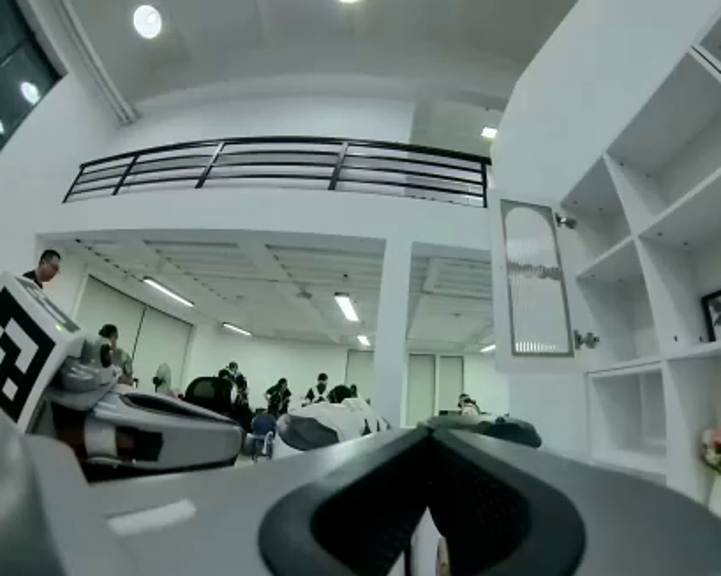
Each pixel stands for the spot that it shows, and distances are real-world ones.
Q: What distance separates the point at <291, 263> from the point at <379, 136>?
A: 1.89 meters
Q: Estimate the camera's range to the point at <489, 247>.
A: 1.98 meters
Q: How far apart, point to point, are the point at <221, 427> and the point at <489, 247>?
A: 2.18 meters
